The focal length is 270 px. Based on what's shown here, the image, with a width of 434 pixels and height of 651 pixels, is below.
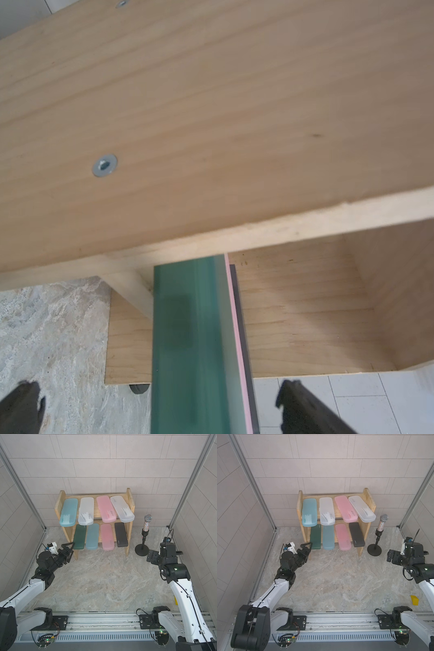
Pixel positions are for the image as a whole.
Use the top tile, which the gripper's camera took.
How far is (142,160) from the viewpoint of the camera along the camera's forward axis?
3.67 inches

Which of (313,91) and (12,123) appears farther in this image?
(12,123)

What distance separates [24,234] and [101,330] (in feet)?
1.288

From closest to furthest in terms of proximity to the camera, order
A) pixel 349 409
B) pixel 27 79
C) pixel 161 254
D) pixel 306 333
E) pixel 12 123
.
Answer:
pixel 161 254
pixel 12 123
pixel 27 79
pixel 306 333
pixel 349 409

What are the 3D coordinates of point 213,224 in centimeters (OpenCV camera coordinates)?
(-0.2, 0.2, 7.6)

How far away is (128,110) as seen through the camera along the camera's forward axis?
0.110 meters

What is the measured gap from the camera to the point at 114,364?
40.9 centimetres

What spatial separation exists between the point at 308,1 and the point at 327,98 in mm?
53

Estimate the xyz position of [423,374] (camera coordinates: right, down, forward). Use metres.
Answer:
(0.224, 0.166, 0.345)

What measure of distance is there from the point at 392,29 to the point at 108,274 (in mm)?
115

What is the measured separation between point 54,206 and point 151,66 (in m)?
0.073

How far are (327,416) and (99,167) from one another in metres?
0.100

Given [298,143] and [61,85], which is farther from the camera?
[61,85]

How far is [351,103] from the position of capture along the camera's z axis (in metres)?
0.089

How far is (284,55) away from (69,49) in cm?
12.4

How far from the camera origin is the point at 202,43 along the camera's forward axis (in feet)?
0.402

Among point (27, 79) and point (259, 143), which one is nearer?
point (259, 143)

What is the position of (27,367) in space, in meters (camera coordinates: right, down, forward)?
(-0.208, 0.155, 0.257)

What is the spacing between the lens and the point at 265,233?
0.078 m

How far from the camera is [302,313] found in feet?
1.364

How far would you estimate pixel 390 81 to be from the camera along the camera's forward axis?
0.090m

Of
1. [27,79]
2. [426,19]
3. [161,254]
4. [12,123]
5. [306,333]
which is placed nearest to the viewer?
[161,254]

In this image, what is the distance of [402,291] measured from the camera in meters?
0.328
